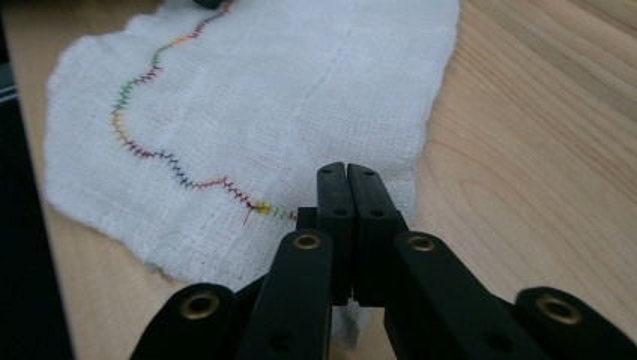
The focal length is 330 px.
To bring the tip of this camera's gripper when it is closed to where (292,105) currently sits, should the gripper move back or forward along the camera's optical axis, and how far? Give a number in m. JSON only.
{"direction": "forward", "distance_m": 0.022}

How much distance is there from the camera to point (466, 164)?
5.03 inches

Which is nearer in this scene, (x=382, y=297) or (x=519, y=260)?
(x=382, y=297)

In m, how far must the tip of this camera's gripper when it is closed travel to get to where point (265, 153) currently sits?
0.04

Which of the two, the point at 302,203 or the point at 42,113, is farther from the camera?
the point at 42,113

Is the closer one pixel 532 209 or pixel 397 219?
pixel 397 219

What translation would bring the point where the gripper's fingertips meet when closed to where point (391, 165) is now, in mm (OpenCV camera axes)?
(17, -13, 0)

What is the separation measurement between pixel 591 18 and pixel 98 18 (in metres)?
0.27

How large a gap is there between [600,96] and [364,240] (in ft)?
0.48

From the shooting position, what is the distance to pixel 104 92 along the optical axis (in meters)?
0.14

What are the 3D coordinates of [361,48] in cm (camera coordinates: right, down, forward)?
(2.1, -6.4, 15.7)

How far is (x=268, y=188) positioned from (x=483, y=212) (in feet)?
0.25

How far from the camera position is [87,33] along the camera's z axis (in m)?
0.17

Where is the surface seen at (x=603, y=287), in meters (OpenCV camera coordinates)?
(0.092, 0.034, 0.104)

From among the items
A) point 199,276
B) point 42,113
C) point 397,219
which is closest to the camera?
point 397,219

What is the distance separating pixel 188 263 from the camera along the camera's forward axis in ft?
0.32

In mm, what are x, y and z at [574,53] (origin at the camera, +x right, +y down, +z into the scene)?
(127, -63, 159)

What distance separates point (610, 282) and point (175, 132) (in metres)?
0.16

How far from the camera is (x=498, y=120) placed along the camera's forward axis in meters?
0.14

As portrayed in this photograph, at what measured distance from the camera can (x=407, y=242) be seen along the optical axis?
70 mm

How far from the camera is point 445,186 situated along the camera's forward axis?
12.3 centimetres

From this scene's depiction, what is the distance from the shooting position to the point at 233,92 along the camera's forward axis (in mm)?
143

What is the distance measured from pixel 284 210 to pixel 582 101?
14.1cm

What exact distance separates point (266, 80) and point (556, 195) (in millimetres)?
125

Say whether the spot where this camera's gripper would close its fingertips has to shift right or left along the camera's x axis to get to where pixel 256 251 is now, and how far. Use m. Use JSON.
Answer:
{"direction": "left", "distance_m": 0.028}

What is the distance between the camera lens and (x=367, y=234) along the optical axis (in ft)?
0.24

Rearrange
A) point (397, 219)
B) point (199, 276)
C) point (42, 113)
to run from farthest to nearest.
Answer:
1. point (42, 113)
2. point (199, 276)
3. point (397, 219)
